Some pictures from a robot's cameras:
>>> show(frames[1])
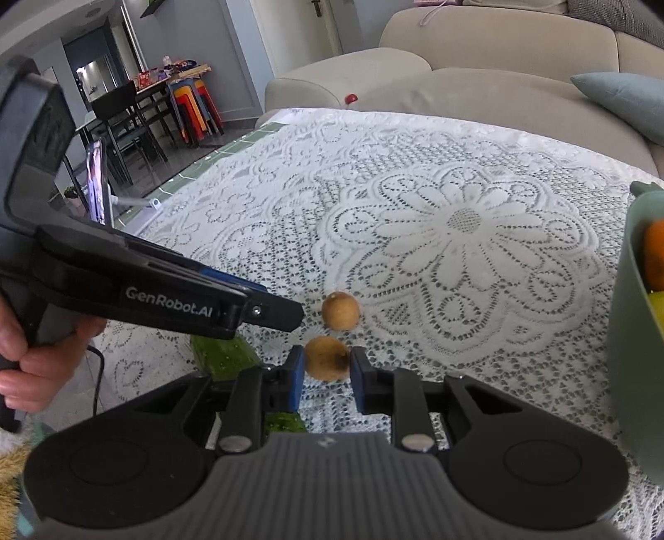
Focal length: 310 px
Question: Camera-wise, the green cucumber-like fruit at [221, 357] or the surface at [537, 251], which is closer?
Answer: The green cucumber-like fruit at [221, 357].

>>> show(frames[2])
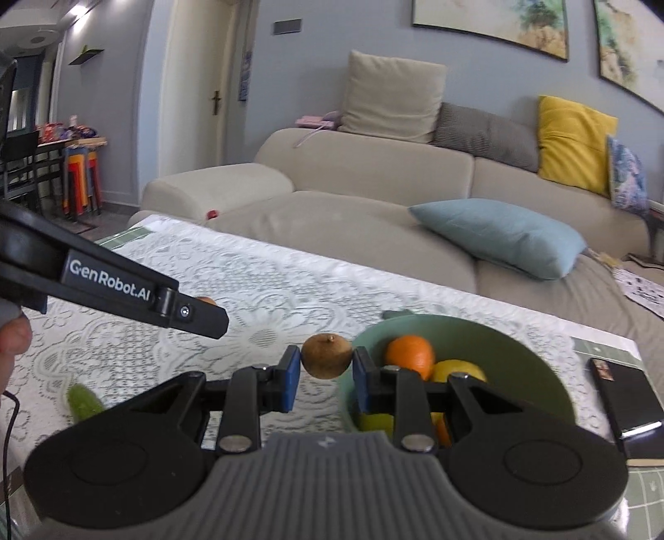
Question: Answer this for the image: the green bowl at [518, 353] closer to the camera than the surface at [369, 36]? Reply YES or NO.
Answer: YES.

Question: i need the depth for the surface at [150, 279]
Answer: ~9.7 centimetres.

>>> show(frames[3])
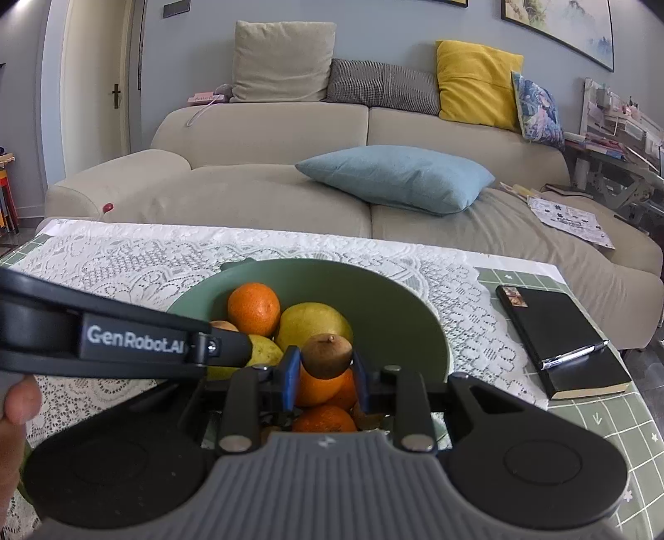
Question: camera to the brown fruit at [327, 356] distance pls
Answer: ~13.6 centimetres.

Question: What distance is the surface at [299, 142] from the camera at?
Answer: ~115.5 centimetres.

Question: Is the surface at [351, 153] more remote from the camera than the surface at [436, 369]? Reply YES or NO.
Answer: YES.

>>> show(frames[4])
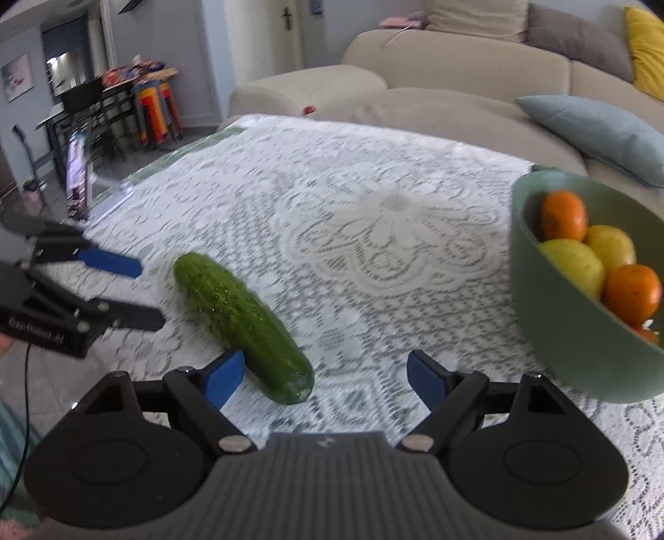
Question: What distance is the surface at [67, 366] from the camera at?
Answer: ~19.1 centimetres.

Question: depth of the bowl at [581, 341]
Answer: ~10.9 centimetres.

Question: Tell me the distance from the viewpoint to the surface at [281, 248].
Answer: ~27.8 centimetres.

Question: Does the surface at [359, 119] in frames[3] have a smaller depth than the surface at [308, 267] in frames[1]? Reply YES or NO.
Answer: NO.

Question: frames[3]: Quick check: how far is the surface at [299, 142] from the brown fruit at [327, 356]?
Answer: ~117.8 centimetres.

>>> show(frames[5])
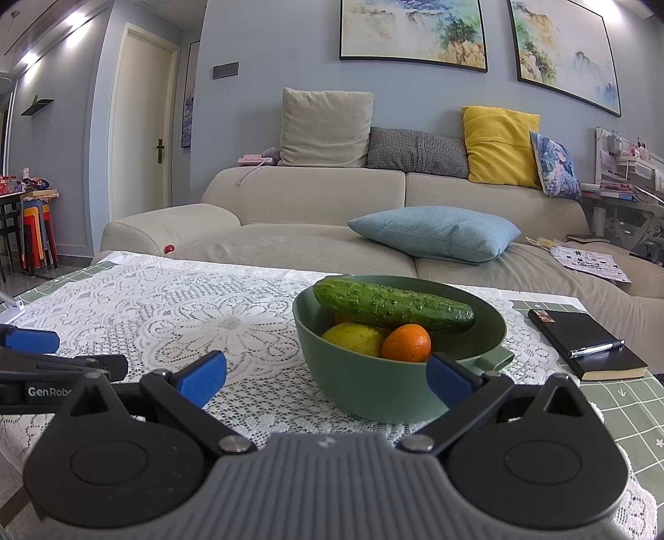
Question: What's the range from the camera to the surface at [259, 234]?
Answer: ~98.4 centimetres.

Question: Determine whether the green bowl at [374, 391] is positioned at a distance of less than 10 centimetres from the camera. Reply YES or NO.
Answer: NO.

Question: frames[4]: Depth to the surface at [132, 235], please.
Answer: ~33.4 centimetres.

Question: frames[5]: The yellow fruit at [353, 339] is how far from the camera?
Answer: ~27.0 centimetres.

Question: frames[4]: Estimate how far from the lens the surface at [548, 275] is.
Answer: ~12.1 centimetres.

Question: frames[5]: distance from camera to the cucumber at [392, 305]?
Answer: ~27.4 centimetres.

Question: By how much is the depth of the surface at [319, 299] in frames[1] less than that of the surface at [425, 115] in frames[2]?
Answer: 95.4 centimetres.

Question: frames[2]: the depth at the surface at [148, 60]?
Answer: ~161.2 centimetres.

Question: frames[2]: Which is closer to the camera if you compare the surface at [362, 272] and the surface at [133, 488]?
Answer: The surface at [133, 488].

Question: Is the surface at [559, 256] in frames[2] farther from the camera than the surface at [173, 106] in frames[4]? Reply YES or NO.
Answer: NO.

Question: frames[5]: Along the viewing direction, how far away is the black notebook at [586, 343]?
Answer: ~32.7 centimetres.

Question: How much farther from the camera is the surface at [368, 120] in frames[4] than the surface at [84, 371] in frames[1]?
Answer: 40.7 centimetres.

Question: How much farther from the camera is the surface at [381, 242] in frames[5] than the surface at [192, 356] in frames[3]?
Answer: 80.5 centimetres.

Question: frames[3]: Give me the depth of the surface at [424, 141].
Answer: ~111.8 centimetres.

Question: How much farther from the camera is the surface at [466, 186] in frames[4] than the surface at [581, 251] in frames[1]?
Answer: 15.8 centimetres.

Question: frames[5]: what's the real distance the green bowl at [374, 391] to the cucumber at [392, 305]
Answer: ~9.1 centimetres.

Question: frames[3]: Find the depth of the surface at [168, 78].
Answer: ~122.3 centimetres.

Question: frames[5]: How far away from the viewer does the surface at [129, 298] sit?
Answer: ~46.9 centimetres.

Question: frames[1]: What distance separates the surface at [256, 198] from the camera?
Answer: ~37.0 centimetres.

